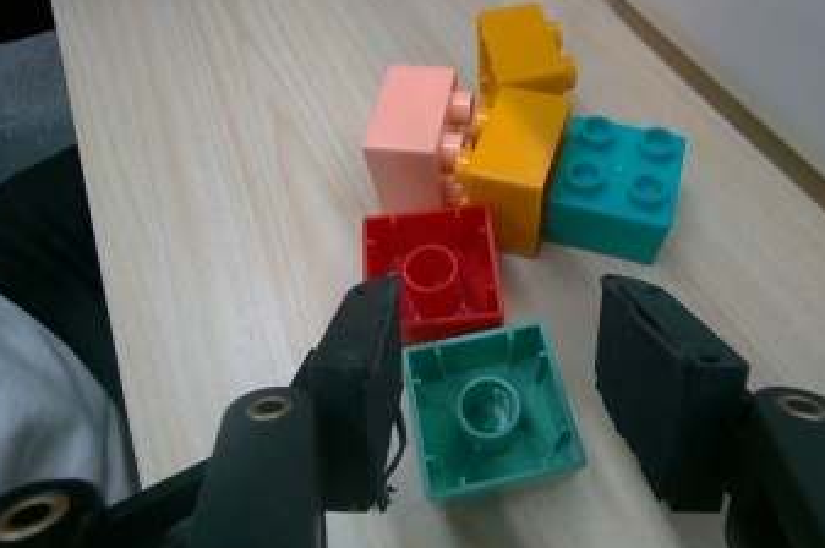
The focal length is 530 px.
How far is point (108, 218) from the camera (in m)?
0.169
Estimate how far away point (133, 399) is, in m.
0.138
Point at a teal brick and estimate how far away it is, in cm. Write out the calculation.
Pixel: (618, 170)
Endpoints: (600, 253), (629, 129)
Apparent size = √((629 - 600)² + (253 - 129)²) = 127 px
True size ≈ 3.5 cm
Depth = focal length · true size / apparent size = 530 · 3.5 / 127 = 14.6 cm
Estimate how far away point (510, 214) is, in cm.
13.5
